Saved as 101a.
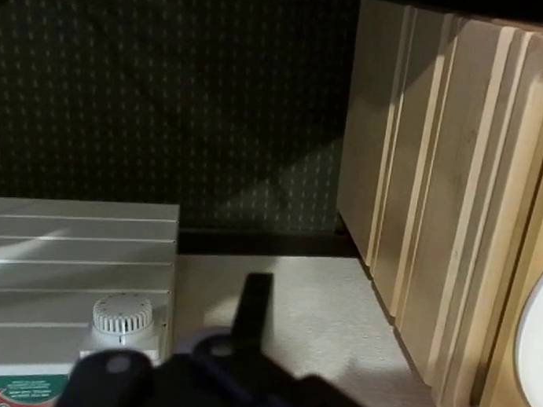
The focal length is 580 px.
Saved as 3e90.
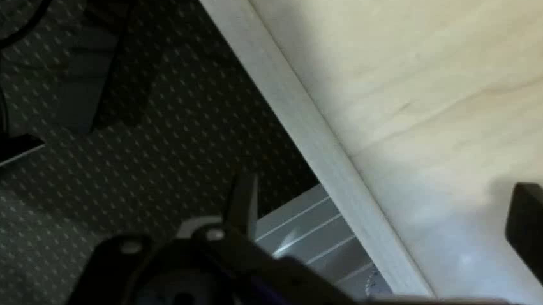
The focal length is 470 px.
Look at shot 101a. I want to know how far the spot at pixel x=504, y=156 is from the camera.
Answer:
approximately 0.485 metres
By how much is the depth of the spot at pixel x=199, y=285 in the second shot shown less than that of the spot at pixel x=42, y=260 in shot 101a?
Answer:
0.723 metres
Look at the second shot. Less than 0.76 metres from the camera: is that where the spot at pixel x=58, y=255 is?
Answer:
no
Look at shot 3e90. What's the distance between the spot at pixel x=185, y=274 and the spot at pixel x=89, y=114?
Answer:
approximately 0.928 metres
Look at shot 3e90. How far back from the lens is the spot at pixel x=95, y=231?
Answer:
approximately 1.059 metres
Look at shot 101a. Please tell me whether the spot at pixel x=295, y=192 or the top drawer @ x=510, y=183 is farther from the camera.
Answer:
the spot at pixel x=295, y=192
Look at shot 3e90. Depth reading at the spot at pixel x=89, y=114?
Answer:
approximately 0.967 metres
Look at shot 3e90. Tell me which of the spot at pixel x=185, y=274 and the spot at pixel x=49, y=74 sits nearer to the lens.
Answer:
the spot at pixel x=185, y=274
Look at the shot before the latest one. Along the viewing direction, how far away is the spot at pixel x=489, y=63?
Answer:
approximately 0.512 metres
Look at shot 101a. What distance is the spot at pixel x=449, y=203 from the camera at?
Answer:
approximately 0.593 metres
